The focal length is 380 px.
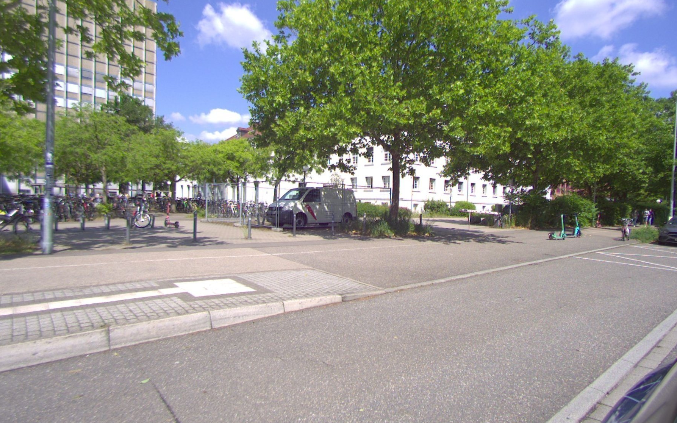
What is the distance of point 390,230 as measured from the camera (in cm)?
1494

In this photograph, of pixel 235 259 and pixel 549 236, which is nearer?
pixel 235 259

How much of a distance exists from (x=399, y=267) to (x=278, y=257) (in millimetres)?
2727

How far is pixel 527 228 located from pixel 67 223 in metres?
24.5

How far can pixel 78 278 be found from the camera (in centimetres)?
549

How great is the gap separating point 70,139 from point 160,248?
57.8 feet

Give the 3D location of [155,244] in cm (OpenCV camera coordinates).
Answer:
(-476, 82, 972)

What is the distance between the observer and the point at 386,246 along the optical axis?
11631 mm

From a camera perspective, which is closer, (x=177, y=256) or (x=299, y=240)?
(x=177, y=256)

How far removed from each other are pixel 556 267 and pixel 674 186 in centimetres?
2181

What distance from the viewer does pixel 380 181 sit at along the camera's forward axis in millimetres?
40879

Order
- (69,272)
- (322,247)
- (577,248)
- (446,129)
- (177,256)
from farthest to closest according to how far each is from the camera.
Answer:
1. (577,248)
2. (446,129)
3. (322,247)
4. (177,256)
5. (69,272)

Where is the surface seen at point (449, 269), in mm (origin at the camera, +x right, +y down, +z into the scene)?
(2448, 1221, 8314)

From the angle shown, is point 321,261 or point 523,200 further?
point 523,200

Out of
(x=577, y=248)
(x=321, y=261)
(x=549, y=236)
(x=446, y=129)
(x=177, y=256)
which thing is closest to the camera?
(x=177, y=256)

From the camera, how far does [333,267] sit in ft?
25.8

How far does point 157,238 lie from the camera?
11477 mm

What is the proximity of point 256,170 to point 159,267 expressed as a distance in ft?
79.1

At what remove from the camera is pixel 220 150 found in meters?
29.8

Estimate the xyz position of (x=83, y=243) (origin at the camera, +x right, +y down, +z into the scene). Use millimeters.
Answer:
(-6494, 783, 9466)

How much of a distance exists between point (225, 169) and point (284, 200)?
1364cm

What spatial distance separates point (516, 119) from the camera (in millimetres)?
13816

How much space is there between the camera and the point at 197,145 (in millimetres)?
29019
